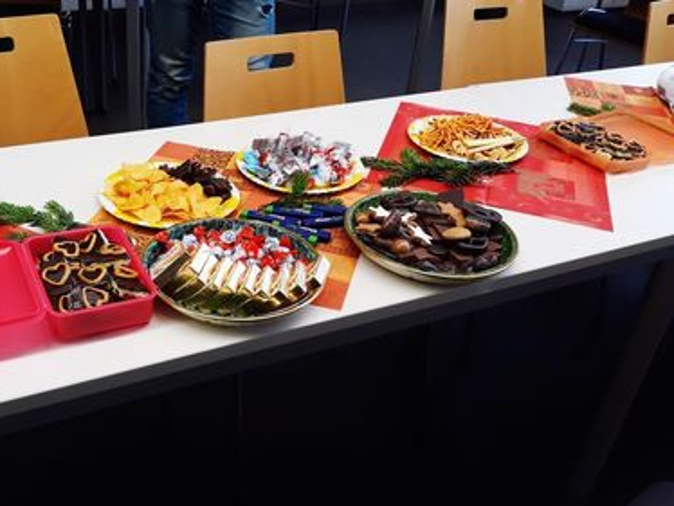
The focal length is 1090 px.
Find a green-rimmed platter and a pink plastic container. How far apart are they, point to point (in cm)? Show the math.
Green-rimmed platter: at (235, 308), depth ≈ 149.8 cm
Pink plastic container: at (15, 292), depth ≈ 149.1 cm
Gap across the image ≈ 30.2 cm
Depth gap = 149.8 − 149.1 = 0.7 cm
Total distance = √(gap across the image² + depth gap²) = √(30.2² + 0.7²) = 30.2 cm
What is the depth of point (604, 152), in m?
2.014
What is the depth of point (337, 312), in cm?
155.1
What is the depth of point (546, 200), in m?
1.874
